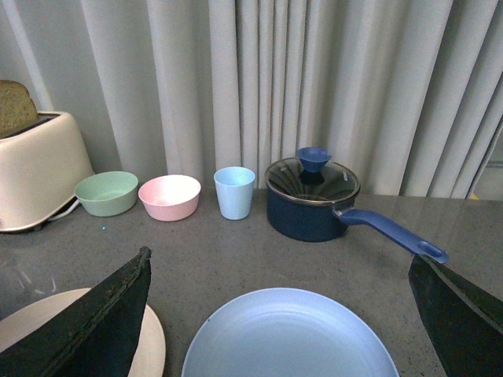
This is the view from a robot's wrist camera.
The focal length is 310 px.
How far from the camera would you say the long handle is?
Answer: approximately 0.429 m
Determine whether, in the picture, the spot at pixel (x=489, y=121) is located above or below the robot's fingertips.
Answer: above
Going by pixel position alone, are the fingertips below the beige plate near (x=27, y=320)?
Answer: no
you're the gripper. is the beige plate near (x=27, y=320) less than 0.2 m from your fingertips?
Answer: no
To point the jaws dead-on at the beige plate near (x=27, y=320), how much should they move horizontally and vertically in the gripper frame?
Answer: 0.279 m left, 0.250 m down
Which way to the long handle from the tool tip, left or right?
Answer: right
